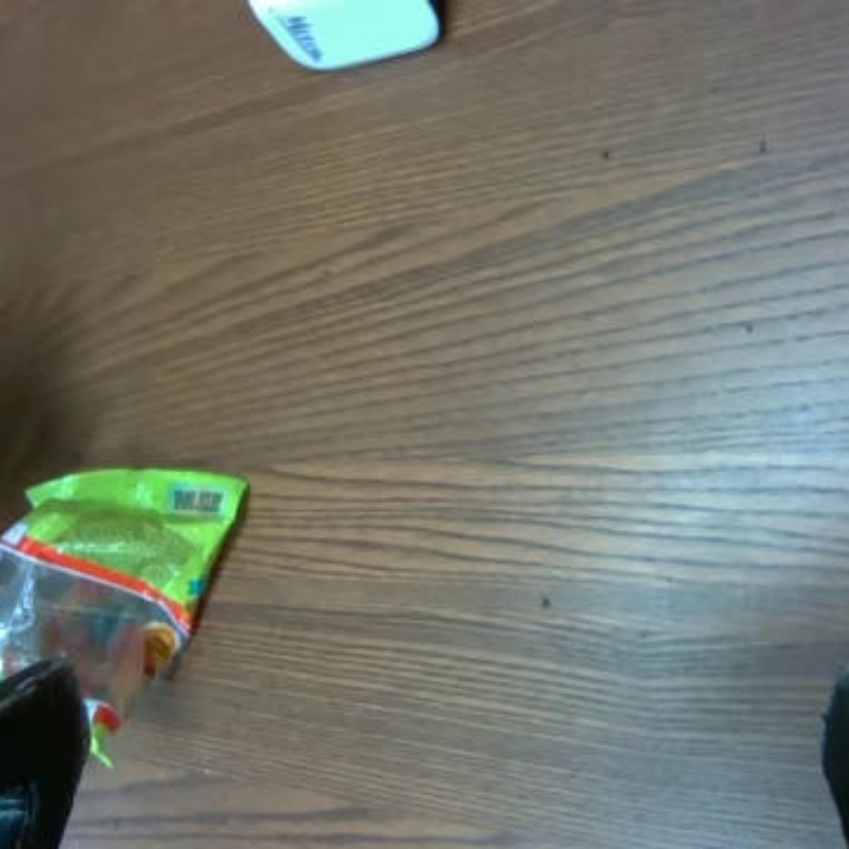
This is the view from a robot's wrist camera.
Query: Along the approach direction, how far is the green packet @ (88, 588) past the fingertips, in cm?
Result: 23.8 cm
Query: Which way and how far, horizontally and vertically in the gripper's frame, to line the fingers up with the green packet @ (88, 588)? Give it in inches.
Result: 7.2 in to the left; 6.4 in down
